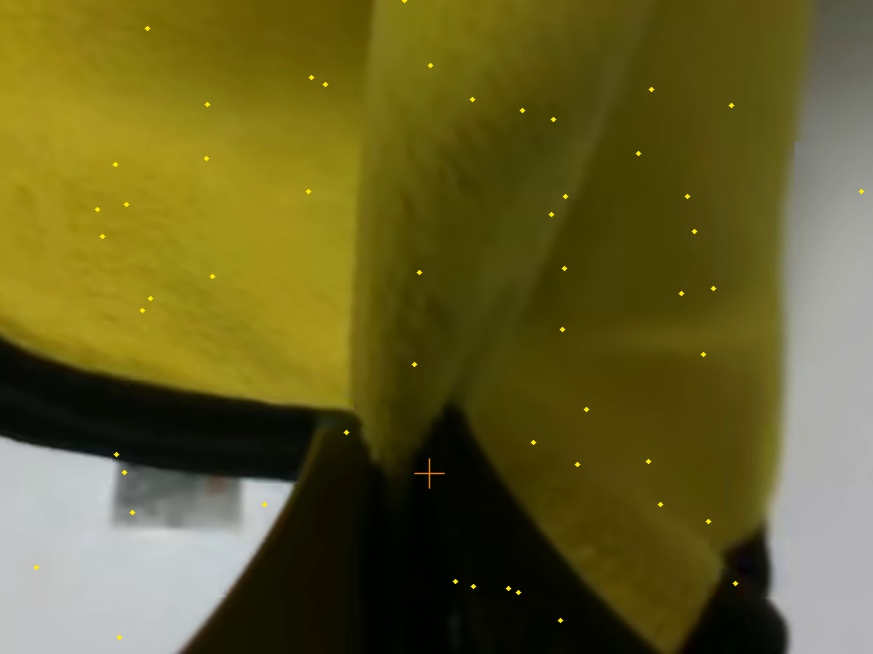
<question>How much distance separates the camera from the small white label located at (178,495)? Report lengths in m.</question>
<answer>roughly 0.209 metres</answer>
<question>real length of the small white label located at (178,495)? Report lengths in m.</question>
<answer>roughly 0.025 metres</answer>
